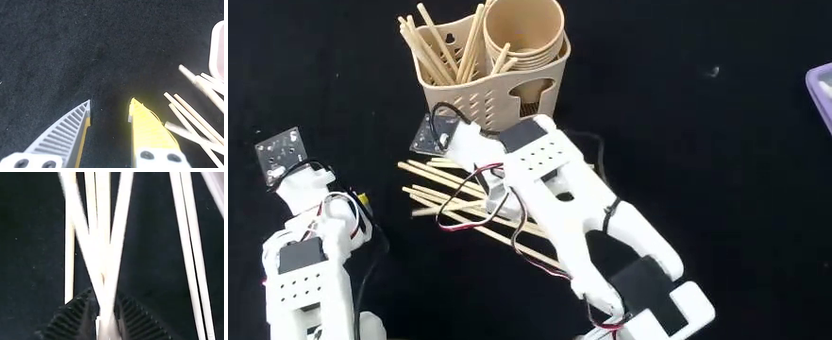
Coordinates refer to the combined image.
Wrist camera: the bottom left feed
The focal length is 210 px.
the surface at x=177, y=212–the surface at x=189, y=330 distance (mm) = 101
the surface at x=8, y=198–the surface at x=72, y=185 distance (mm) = 40
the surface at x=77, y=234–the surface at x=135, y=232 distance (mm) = 38
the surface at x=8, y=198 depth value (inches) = 5
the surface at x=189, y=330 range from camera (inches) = 7
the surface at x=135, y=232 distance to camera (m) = 0.15
